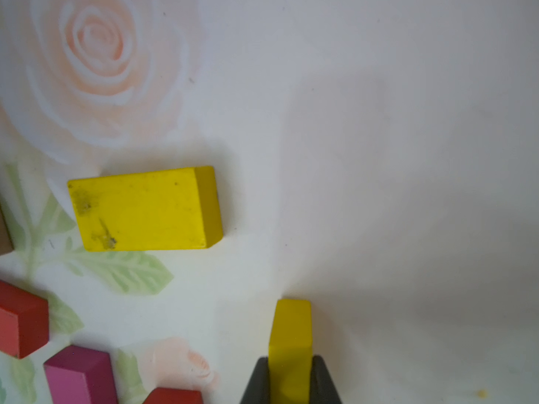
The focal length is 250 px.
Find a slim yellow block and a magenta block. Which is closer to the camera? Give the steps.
Slim yellow block: at (144, 211), depth ≈ 10.3 cm
Magenta block: at (79, 374), depth ≈ 13.6 cm
Depths: 10.3 < 13.6
Answer: slim yellow block
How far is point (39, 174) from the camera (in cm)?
12.9
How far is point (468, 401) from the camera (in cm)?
11.1
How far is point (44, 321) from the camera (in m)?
0.149
